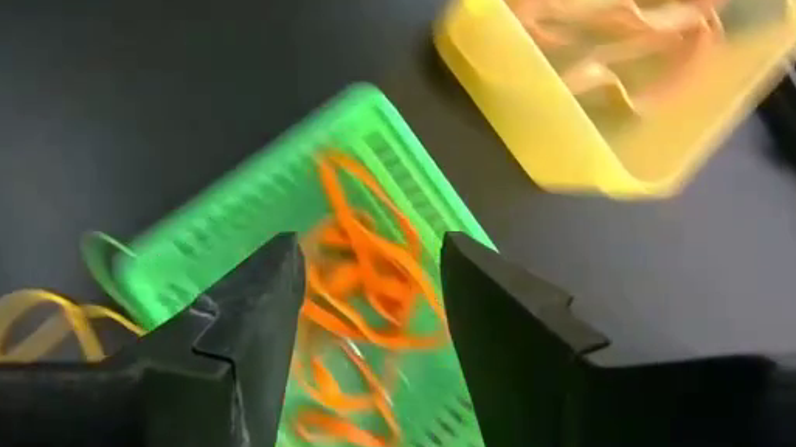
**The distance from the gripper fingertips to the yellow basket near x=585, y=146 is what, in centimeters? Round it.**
14

